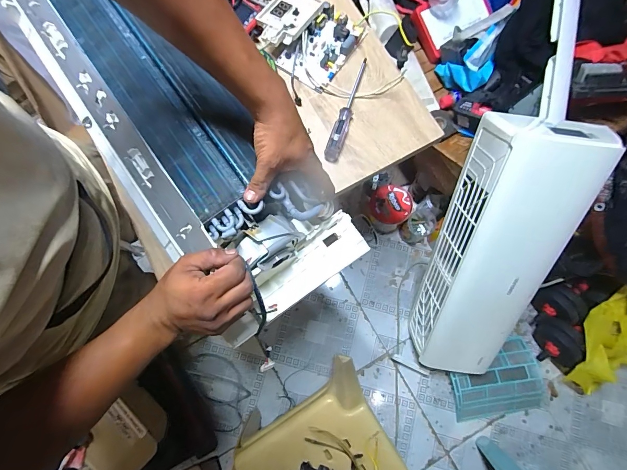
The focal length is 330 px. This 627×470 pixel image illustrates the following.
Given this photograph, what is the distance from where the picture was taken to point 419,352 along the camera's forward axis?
1131 mm

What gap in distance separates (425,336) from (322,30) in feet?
3.17

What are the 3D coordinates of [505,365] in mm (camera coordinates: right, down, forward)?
(706, 479, 1179)

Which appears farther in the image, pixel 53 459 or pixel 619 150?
pixel 619 150

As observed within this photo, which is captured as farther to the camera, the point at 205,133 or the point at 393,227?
the point at 393,227

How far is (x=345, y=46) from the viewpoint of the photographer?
2.121 ft

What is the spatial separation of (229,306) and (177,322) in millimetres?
65

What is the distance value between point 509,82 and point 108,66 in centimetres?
96.4

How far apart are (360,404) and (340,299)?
53.1 cm

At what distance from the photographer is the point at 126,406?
3.340 ft

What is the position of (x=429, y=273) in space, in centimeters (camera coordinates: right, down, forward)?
(39.8, 13.4, 110.9)

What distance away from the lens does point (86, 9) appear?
0.51 metres

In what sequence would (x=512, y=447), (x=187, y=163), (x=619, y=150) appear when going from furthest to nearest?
(x=512, y=447), (x=619, y=150), (x=187, y=163)

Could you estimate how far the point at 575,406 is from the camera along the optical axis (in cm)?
119.3

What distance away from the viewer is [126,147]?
459mm

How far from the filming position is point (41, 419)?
341 mm

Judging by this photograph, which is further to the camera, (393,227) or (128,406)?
(393,227)

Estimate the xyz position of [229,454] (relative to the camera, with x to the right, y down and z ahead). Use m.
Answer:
(-0.306, 0.803, 1.191)

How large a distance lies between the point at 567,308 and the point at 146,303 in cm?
136.2

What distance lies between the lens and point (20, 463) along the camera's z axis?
1.010ft

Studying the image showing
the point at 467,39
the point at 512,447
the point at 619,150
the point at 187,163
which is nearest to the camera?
the point at 187,163

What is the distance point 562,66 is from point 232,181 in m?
0.96

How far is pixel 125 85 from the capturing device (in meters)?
0.48
